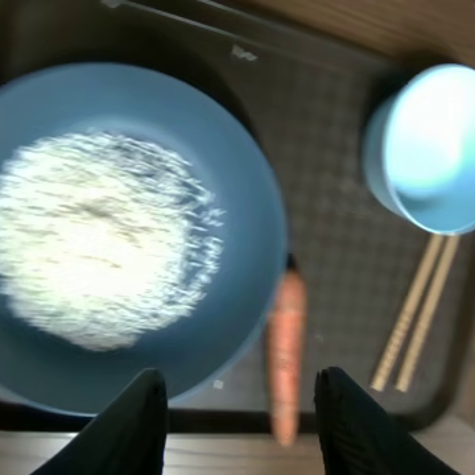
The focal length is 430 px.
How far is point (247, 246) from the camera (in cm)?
29.8
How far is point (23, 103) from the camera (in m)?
0.240
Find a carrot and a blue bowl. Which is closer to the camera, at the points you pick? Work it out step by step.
Carrot: pixel (286, 321), depth ≈ 30.9 cm
Blue bowl: pixel (75, 98), depth ≈ 25.4 cm
Depths: 25.4 < 30.9
Closer to the camera: blue bowl
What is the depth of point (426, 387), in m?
0.388
